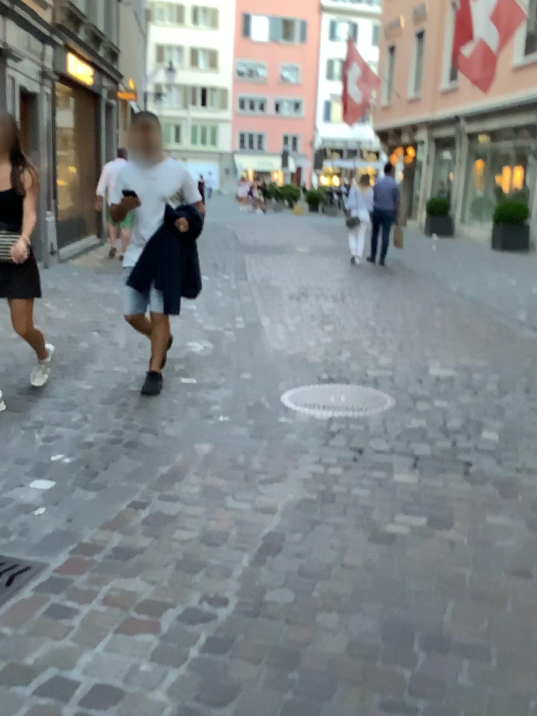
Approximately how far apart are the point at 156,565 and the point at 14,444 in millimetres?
1441

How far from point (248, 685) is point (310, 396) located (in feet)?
9.53

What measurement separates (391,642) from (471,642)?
24 cm

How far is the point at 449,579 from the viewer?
8.55ft

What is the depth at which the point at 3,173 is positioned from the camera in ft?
13.5

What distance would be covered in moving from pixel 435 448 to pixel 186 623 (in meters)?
2.06

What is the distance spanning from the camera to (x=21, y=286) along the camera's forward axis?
4335mm

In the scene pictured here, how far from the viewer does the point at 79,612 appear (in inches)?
91.8

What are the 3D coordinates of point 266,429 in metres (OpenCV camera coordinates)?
(-0.01, 0.39, 4.17)

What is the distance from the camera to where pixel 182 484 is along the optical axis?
3.38 metres

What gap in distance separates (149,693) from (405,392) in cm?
332

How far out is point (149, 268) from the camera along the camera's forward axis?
459 centimetres

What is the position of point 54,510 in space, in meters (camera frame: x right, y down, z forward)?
(-0.85, 0.60, 3.07)

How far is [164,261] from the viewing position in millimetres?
4535

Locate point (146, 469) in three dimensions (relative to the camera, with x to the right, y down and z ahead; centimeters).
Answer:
(-56, 51, 353)

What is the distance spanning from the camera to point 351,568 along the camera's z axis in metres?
2.65

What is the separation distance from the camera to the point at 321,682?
204cm
